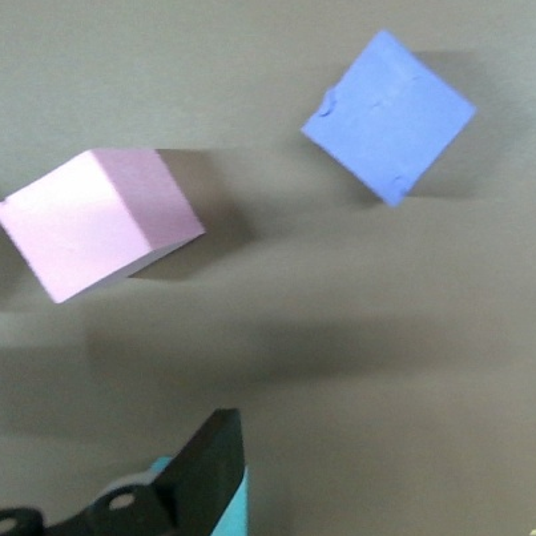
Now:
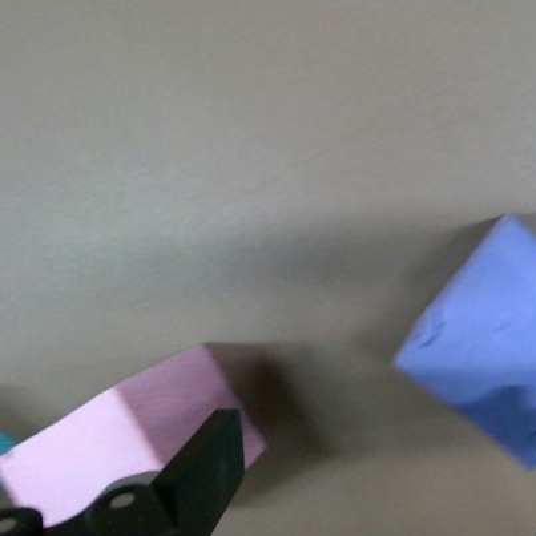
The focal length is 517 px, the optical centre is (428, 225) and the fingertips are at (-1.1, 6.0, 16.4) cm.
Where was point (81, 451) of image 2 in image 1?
[66, 198]
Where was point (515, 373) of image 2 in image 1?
[383, 136]
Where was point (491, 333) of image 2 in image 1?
[369, 108]
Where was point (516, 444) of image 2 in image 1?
[384, 187]
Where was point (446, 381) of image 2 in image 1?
[337, 142]
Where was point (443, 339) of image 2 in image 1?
[336, 112]
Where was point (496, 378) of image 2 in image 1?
[371, 140]
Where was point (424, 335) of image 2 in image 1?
[323, 109]
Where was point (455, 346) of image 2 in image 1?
[344, 117]
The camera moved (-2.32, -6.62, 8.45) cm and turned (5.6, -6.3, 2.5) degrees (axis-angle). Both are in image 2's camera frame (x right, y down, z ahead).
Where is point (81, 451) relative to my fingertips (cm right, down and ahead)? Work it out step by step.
Match in image 1: (66, 198)
Lens distortion: small
Without the rotation = (66, 198) rotated by (-5.6, 6.3, -2.5) degrees = (145, 262)
Shift in y = 262 - 451 = -189 px
Pixels from centre = 262 - 225 = 37 px
Depth = (focal length * move down - pixels from centre * move ahead) / shift = (517 * (-6.62) - 37 * 8.45) / (-189) = (-3422.54 - 312.65) / (-189) = -3735.19 / (-189) = 19.8 cm
Right of the camera ~ -13.5 cm
Down from the camera ~ 8.7 cm
Offset = (right, down, depth) - fingertips = (-13.5, 8.7, 19.8) - (-1.1, 6.0, 16.4) = (-12.4, 2.7, 3.4) cm
If I closed now, would that point be between the fingertips? no
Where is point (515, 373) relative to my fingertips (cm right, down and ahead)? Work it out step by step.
Match in image 1: (383, 136)
Lens distortion: small
Without the rotation = (383, 136) rotated by (-5.6, 6.3, -2.5) degrees = (437, 188)
Shift in y = 188 - 373 = -185 px
Pixels from centre = 188 - 225 = -37 px
Depth = (focal length * move down - pixels from centre * move ahead) / shift = (517 * (-6.62) - (-37) * 8.45) / (-185) = (-3422.54 - (-312.65)) / (-185) = -3109.89 / (-185) = 16.8 cm
Right of the camera = (x - centre x) * depth / focal length = (515 - 428) * 16.8 / 517 = 2.8 cm
Down from the camera = (y - centre y) * depth / focal length = (373 - 225) * 16.8 / 517 = 4.8 cm
Offset = (right, down, depth) - fingertips = (2.8, 4.8, 16.8) - (-1.1, 6.0, 16.4) = (3.9, -1.2, 0.4) cm
If I closed now, would that point be between the fingertips? maybe
